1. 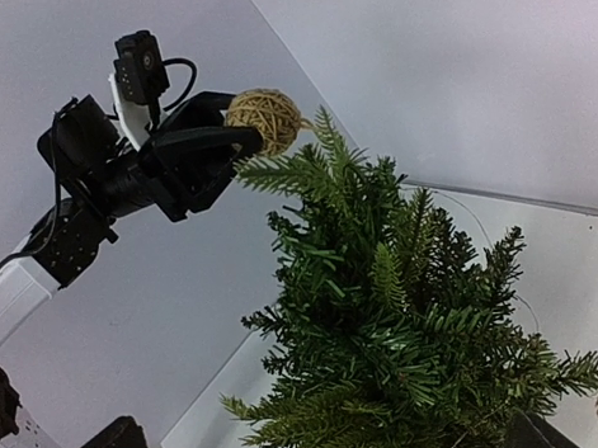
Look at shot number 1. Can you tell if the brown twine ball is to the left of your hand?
Yep.
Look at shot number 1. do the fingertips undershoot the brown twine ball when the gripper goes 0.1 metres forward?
Yep.
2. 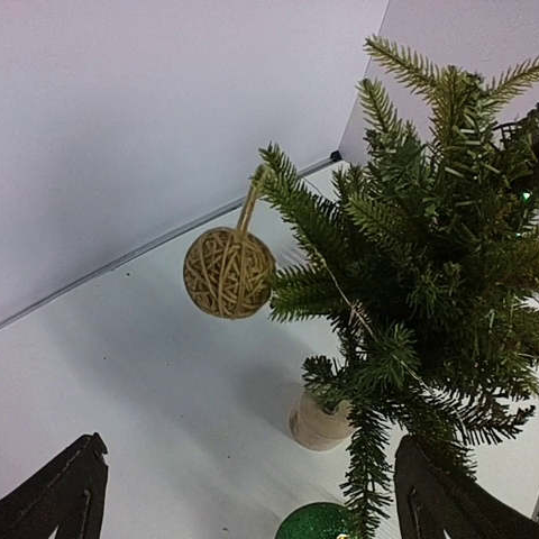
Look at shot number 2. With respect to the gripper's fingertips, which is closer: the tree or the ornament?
tree
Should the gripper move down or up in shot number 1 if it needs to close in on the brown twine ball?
up
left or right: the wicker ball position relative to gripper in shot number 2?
left
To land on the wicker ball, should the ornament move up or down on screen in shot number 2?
up
